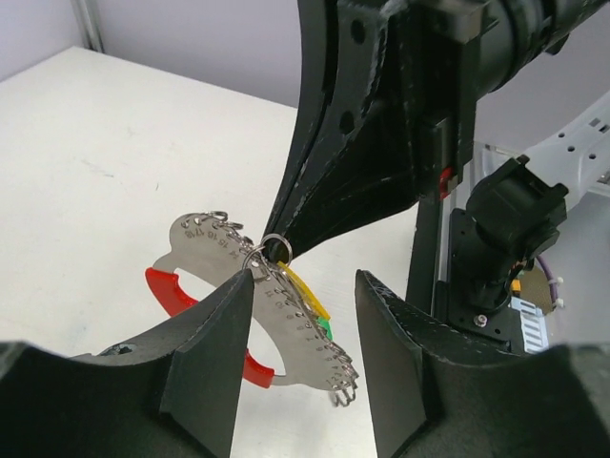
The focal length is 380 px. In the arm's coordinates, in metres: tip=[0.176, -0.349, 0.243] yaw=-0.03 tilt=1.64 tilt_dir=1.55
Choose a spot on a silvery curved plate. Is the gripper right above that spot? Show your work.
Silvery curved plate: pixel (287, 316)
Where the gripper would land: (271, 438)
Gap right in the picture ≈ -0.001 m
Gap up in the picture ≈ 0.016 m
Picture right, in the arm's axes = (cos(yaw), sin(yaw)) = (cos(-0.03), sin(-0.03)) = (1.000, -0.030)
Picture up, in the arm's axes = (-sin(yaw), cos(yaw)) = (0.030, 1.000)
Move = gap right * picture right + gap up * picture up = -0.001 * (1.000, -0.030) + 0.016 * (0.030, 1.000) = (-0.001, 0.016) m
Target = tip + move = (0.176, -0.349) + (-0.001, 0.016) = (0.175, -0.333) m
Length of the move = sqrt((-0.001)^2 + 0.016^2) = 0.016 m
Lined up (within 0.02 m)? 0.016 < 0.02, so yes
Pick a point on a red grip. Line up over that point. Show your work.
Red grip: pixel (167, 291)
Where the gripper would land: (271, 438)
Gap right in the picture ≈ -0.074 m
Gap up in the picture ≈ 0.042 m
Picture right, in the arm's axes = (cos(yaw), sin(yaw)) = (cos(-0.03), sin(-0.03)) = (1.000, -0.030)
Picture up, in the arm's axes = (-sin(yaw), cos(yaw)) = (0.030, 1.000)
Move = gap right * picture right + gap up * picture up = -0.074 * (1.000, -0.030) + 0.042 * (0.030, 1.000) = (-0.073, 0.044) m
Target = tip + move = (0.176, -0.349) + (-0.073, 0.044) = (0.103, -0.305) m
Length of the move = sqrt((-0.073)^2 + 0.044^2) = 0.085 m
Lined up before the move (within 0.02 m)? 0.085 >= 0.02, so no
